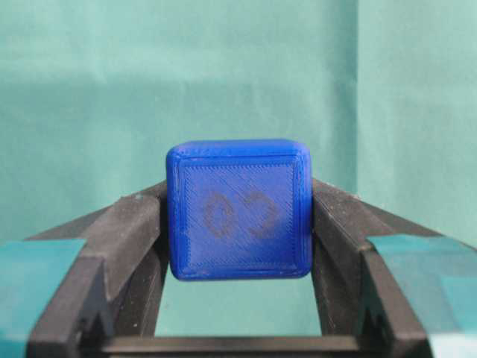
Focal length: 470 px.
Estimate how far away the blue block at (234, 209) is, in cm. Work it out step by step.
Actual size ≈ 4.0 cm
Endpoints: (168, 211), (312, 208)
Size in the image = √((312 − 168)² + (211 − 208)²) = 144 px
Distance from the camera = focal length × actual size ÷ size in the image = 470 × 4.0 ÷ 144 = 13.1 cm
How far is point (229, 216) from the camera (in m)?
0.132
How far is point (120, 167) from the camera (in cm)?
30.3
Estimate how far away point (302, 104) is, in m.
0.306
